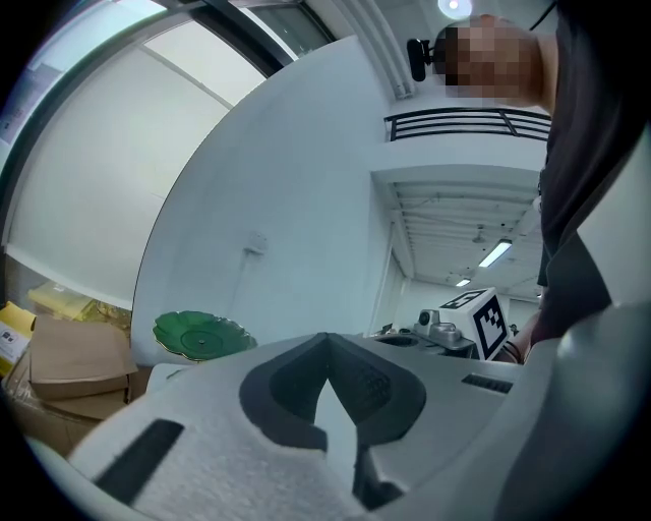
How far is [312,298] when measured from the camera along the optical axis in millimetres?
972

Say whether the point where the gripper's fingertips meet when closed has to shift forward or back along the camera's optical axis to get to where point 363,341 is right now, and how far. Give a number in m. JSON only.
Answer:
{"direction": "back", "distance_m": 0.018}

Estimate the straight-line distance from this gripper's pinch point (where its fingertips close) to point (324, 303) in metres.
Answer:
1.019

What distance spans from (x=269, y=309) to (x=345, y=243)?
75.8 cm

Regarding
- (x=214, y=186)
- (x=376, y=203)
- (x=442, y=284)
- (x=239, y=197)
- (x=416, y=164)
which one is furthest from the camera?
(x=442, y=284)

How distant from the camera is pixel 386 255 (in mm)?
2233

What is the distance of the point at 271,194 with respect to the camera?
2.114 ft

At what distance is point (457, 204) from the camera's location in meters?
1.644

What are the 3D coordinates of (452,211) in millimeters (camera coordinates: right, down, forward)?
(1856, -681, 1812)

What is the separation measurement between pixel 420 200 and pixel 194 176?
95.92 inches

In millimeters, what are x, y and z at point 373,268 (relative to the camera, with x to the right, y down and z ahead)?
(609, 128, 1853)

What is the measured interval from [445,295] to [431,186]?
4.494m

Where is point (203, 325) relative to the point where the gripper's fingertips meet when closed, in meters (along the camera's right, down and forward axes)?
(-0.252, 0.083, 0.140)

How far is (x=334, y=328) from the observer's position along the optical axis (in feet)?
4.086

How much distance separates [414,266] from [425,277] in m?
0.949

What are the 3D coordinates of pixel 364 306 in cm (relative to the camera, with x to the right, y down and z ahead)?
(48.0, 58.8, 176.5)

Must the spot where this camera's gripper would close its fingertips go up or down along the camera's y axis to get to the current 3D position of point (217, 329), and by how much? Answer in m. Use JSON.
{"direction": "down", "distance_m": 0.092}

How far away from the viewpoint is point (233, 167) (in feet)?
1.596

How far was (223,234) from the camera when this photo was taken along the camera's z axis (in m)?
0.507

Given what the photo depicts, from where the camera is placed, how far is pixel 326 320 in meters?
1.130

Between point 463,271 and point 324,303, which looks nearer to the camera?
point 324,303

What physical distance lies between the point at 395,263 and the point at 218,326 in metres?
3.848

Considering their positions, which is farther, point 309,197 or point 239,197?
point 309,197

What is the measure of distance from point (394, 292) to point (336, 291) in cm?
338.0

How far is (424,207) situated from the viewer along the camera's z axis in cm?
200.0

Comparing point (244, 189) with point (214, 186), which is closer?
point (214, 186)

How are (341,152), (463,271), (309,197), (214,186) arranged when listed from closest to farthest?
1. (214,186)
2. (309,197)
3. (341,152)
4. (463,271)
